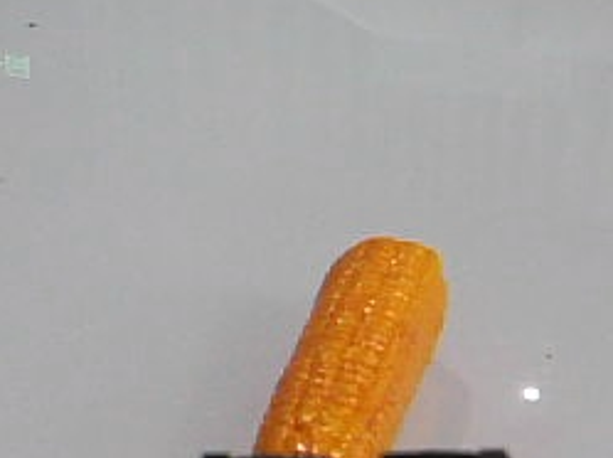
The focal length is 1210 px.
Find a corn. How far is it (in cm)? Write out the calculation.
Pixel: (370, 338)
Edges: (302, 335), (416, 386)
Apparent span = sqrt((416 - 302)**2 + (386 - 335)**2) = 125 px
True span ~ 4.1 cm
Depth = focal length * true span / apparent span = 1210 * 4.1 / 125 = 39.7 cm
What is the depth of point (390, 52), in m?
0.742
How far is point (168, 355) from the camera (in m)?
0.446
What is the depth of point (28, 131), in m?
0.623
